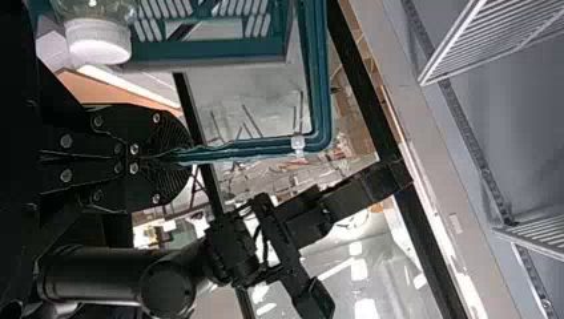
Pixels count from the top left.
> What distance is pixel <153, 294> from the camera at? In inches, please. Number only.
12.2
> How much is the distance from pixel <153, 294> to pixel <55, 270>? In inches, please. Number only.
6.0
> Depth of pixel <55, 270> from the viewer? In inches, please. Number only.
14.1
